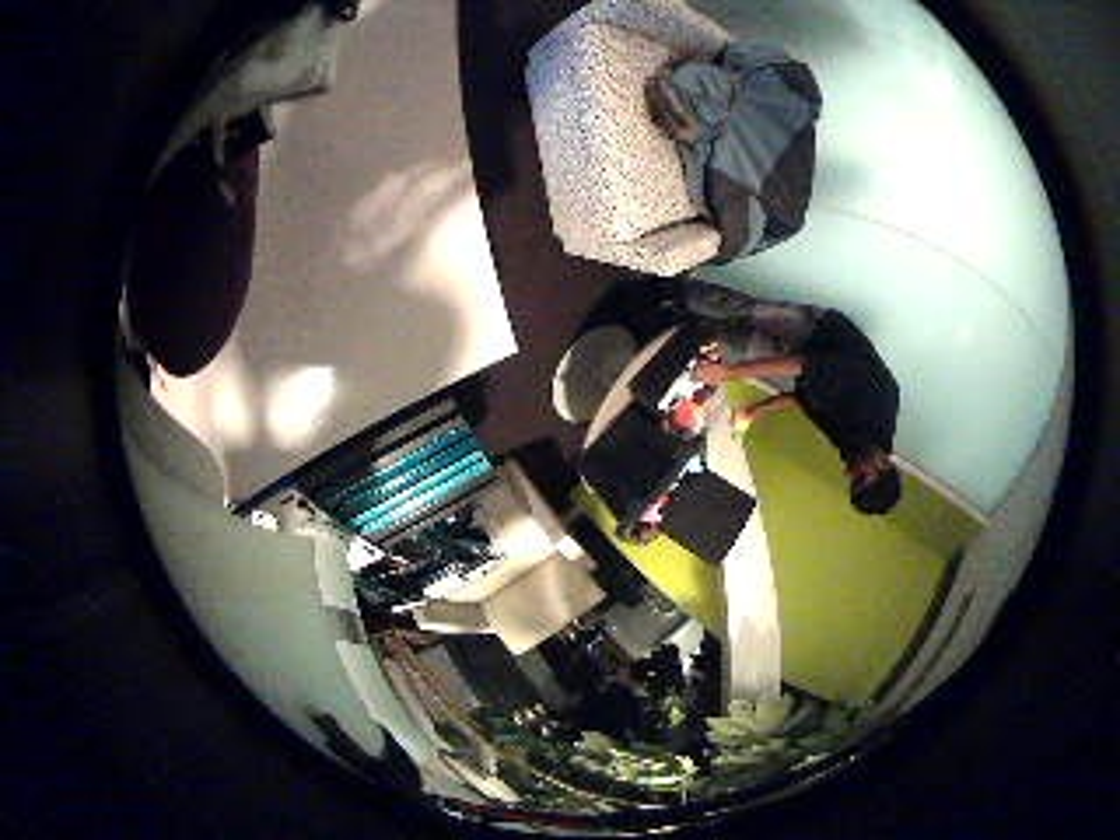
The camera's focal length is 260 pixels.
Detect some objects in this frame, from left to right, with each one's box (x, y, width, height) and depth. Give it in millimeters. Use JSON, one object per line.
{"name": "white round stool", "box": [553, 326, 84, 98], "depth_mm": 1466}
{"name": "red object", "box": [672, 399, 32, 31], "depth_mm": 940}

